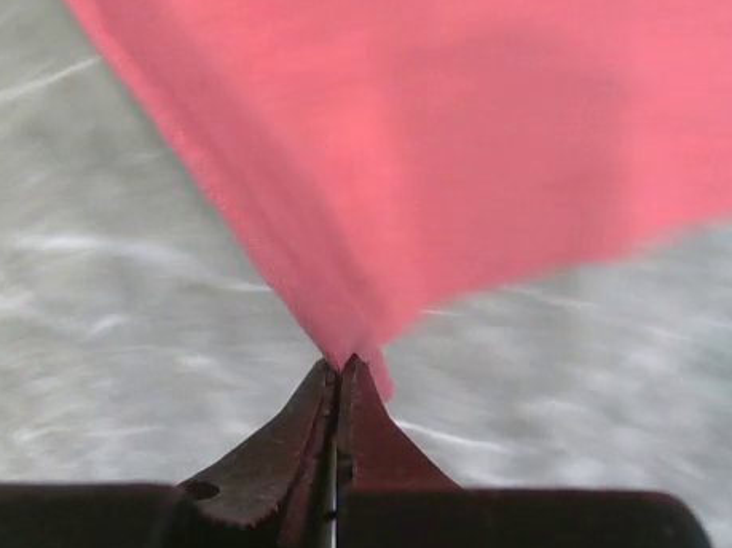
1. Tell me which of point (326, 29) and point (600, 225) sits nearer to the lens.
point (326, 29)
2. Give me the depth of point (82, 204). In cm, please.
16.8
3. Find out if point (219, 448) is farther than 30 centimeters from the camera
No.
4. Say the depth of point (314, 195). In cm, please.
17.8
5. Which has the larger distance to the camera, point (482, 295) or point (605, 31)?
point (482, 295)
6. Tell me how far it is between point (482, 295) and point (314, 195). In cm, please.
6.5
